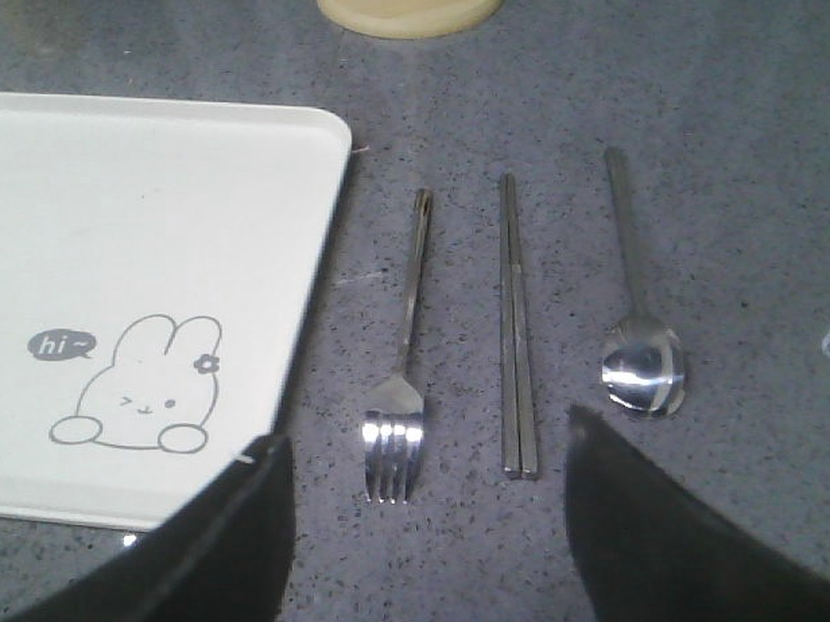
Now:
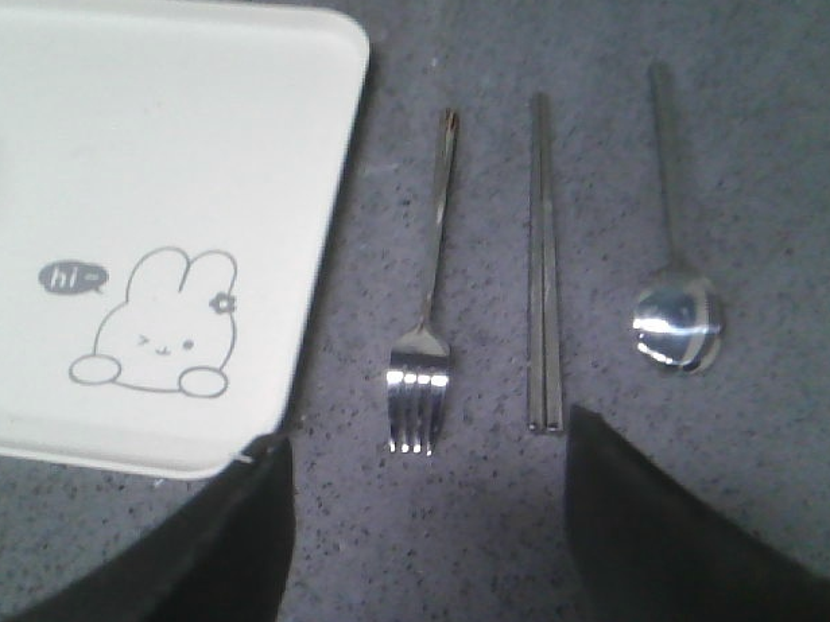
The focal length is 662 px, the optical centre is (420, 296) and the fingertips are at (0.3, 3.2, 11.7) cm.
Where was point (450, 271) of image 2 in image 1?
[426, 330]
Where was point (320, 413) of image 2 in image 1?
[296, 466]
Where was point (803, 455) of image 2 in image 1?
[776, 491]
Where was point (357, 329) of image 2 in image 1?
[335, 384]
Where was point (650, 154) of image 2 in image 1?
[609, 224]
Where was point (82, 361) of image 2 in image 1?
[64, 422]
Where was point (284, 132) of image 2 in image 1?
[271, 212]
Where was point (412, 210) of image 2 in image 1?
[390, 277]
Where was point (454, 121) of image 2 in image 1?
[428, 201]
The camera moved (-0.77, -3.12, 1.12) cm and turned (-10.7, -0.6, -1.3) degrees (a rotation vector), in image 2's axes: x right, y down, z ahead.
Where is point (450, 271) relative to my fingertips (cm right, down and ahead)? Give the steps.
In image 1: (426, 330)
Lens distortion: small
Corrected for the turn = (426, 330) rotated by (10.7, 0.6, 1.3) degrees = (434, 206)
Parallax in y = 206 - 271 = -65 px
Pixels from centre = 206 - 296 = -90 px
Depth = (focal length * move down - pixels from centre * move ahead) / parallax = (662 * (-3.12) - (-90) * 1.12) / (-65) = (-2065.44 - (-100.8)) / (-65) = -1964.64 / (-65) = 30.2 cm
Right of the camera = (x - centre x) * depth / focal length = (450 - 420) * 30.2 / 662 = 1.4 cm
Down from the camera = (y - centre y) * depth / focal length = (271 - 296) * 30.2 / 662 = -1.1 cm
Offset = (right, down, depth) - fingertips = (1.4, -1.1, 30.2) - (0.3, 3.2, 11.7) = (1.1, -4.3, 18.5) cm
Between the fingers? no
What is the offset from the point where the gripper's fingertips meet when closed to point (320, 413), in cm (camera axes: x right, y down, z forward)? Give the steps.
In image 1: (296, 466)
Lens distortion: small
Corrected for the turn = (296, 466) rotated by (10.7, 0.6, 1.3) degrees = (304, 336)
Parallax in y = 336 - 413 = -77 px
Pixels from centre = 336 - 296 = 40 px
Depth = (focal length * move down - pixels from centre * move ahead) / parallax = (662 * (-3.12) - 40 * 1.12) / (-77) = (-2065.44 - 44.8) / (-77) = -2110.24 / (-77) = 27.4 cm
Right of the camera = (x - centre x) * depth / focal length = (320 - 420) * 27.4 / 662 = -4.1 cm
Down from the camera = (y - centre y) * depth / focal length = (413 - 296) * 27.4 / 662 = 4.8 cm
Offset = (right, down, depth) - fingertips = (-4.1, 4.8, 27.4) - (0.3, 3.2, 11.7) = (-4.4, 1.6, 15.7) cm
Between the fingers? no
